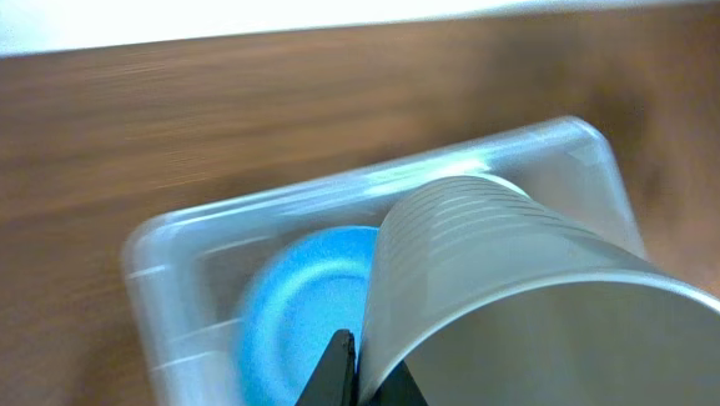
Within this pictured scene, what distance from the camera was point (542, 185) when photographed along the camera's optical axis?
43.4 centimetres

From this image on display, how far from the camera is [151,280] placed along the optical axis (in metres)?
0.366

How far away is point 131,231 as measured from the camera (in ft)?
1.215

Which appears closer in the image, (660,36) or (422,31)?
(422,31)

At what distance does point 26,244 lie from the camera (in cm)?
34.6

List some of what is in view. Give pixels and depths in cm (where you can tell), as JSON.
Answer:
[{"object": "cup", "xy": [552, 319]}, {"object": "container", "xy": [166, 281], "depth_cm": 36.7}]

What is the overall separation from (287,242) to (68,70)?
0.261m

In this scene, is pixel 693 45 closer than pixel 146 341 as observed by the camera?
No

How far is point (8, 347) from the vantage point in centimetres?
32.8

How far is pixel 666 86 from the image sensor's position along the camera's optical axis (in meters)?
0.621

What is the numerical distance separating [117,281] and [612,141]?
62.7cm

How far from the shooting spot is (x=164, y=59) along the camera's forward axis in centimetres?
41.0

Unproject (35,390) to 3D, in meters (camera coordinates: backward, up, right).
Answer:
(-0.328, -0.152, -0.263)

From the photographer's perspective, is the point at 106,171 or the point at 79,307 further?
the point at 106,171

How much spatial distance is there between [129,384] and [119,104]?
0.256m

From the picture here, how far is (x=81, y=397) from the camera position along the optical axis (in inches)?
13.20

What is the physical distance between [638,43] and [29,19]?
769 mm

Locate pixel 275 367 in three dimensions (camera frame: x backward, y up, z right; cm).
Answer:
(-34.3, -14.0, -7.2)
